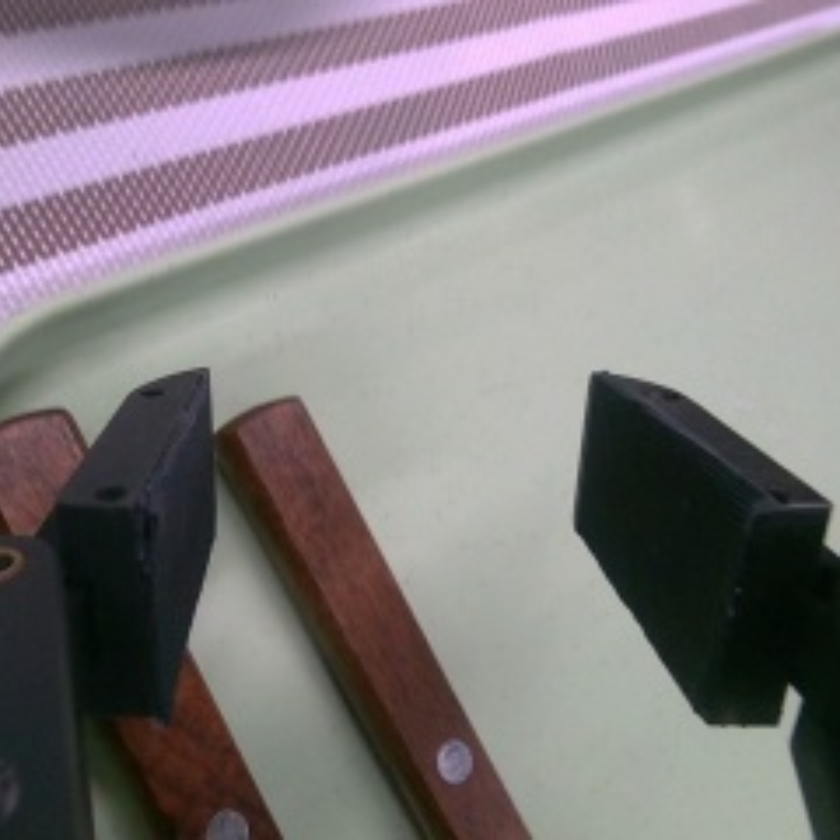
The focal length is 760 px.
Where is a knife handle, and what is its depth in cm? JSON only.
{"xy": [278, 463], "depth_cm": 11.9}
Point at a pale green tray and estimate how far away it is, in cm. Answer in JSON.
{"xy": [771, 243], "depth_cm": 21.7}
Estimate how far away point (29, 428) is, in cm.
10.4
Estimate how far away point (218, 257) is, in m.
0.13
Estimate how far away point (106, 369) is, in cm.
12.3
